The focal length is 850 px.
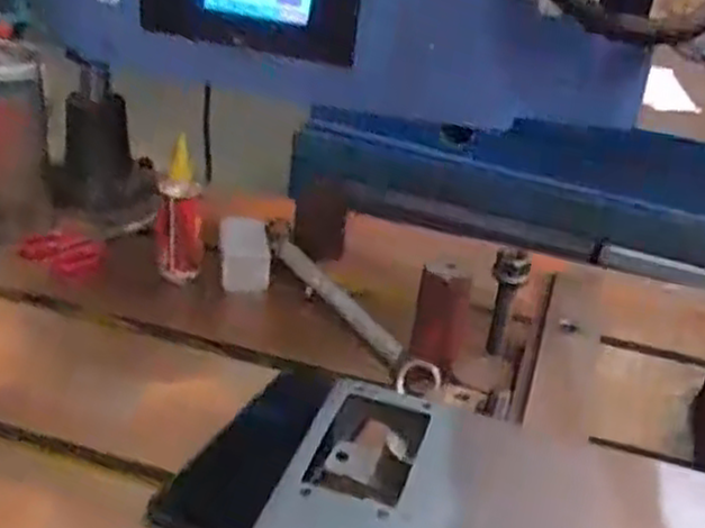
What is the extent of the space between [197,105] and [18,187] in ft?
0.810

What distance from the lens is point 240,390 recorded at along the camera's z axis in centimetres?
61.3

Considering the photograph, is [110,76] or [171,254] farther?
[110,76]

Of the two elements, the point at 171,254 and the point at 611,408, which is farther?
the point at 171,254

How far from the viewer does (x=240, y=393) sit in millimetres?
609

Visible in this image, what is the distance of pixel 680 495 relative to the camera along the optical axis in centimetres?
38.7

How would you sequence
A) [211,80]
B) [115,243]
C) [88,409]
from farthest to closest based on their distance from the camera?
[211,80] → [115,243] → [88,409]

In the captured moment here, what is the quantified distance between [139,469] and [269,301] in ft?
0.738

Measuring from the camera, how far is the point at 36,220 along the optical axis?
0.888 meters

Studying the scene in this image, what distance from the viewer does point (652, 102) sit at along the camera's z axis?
1.273 metres

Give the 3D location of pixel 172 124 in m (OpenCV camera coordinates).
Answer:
(-0.212, -0.165, 1.010)

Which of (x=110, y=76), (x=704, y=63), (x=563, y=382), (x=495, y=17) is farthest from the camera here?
(x=704, y=63)

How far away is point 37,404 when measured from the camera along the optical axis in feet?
1.989

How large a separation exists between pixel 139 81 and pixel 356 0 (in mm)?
336

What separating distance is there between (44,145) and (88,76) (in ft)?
0.278

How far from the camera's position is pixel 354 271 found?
2.703 ft

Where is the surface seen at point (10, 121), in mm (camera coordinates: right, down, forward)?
(-333, -139, 844)

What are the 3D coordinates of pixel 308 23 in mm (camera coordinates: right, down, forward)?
(-39, -215, 759)

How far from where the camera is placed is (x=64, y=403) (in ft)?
1.997

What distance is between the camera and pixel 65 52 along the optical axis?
2.839 ft

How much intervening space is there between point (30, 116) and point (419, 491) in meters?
0.640

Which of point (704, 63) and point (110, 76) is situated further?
point (704, 63)

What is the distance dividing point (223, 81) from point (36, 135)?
0.259 m
